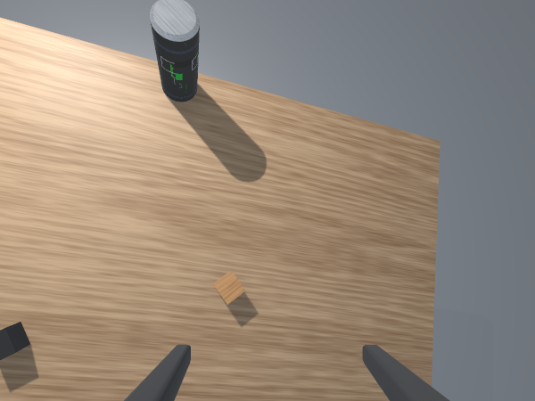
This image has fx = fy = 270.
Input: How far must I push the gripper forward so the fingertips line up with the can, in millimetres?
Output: 175
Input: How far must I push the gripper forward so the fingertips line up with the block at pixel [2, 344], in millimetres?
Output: 173
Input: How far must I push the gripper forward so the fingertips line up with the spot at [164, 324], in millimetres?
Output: 242
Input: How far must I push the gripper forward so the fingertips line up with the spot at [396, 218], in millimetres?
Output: 350
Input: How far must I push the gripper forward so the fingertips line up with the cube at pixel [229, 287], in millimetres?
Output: 239
